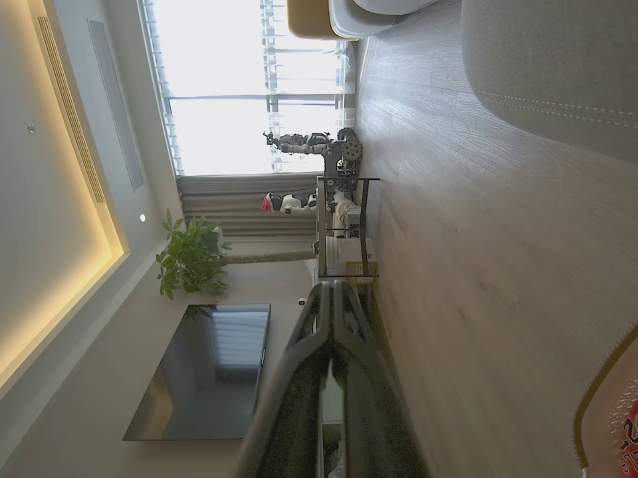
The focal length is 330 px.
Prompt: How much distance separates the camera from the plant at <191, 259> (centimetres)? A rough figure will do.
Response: 390 centimetres

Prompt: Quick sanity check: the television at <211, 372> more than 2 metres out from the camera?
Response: yes

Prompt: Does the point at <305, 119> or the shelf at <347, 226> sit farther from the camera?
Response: the point at <305, 119>

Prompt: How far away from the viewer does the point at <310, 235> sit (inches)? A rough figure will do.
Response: 174 inches

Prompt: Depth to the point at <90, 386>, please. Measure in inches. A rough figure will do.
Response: 108 inches

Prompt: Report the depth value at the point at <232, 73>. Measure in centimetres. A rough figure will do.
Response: 384 centimetres

